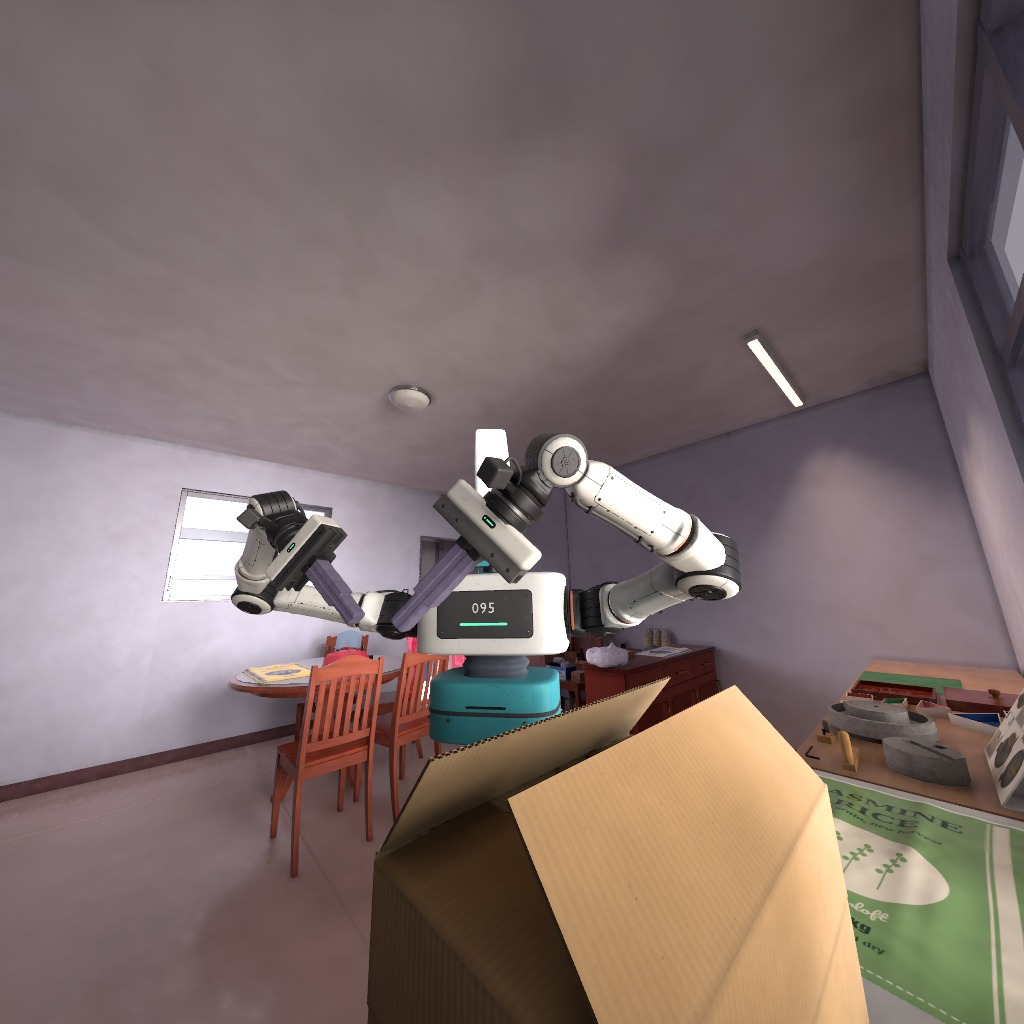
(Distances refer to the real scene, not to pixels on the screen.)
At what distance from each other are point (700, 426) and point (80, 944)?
14.878 ft

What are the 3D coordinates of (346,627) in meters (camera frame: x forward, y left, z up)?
(4.134, 1.831, -1.278)

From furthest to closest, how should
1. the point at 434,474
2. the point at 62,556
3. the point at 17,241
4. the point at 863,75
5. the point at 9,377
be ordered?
the point at 434,474 → the point at 62,556 → the point at 9,377 → the point at 17,241 → the point at 863,75

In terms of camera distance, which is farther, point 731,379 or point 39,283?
point 731,379

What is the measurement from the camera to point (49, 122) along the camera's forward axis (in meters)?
1.14

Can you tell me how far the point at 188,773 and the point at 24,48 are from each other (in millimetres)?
3906

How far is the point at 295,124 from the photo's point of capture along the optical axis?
116.1 centimetres

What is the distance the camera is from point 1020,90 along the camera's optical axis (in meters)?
0.72

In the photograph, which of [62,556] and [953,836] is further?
[62,556]

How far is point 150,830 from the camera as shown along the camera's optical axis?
7.019ft

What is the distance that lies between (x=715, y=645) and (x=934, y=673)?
1.37m

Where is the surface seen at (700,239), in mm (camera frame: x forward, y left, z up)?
(1571, -793, 1146)

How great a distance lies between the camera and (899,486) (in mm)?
2588

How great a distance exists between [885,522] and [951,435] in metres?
0.63

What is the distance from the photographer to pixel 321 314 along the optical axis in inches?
76.03

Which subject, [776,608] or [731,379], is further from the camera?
[776,608]

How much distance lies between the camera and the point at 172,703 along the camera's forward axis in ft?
10.23

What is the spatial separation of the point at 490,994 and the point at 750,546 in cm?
362.7

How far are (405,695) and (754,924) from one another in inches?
94.73

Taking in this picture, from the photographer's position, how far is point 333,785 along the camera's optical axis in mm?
2612

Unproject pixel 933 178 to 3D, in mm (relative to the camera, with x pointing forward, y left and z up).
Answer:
(1243, -1403, 1110)

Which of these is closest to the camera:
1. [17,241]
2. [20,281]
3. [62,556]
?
[17,241]

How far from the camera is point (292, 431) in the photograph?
3242mm
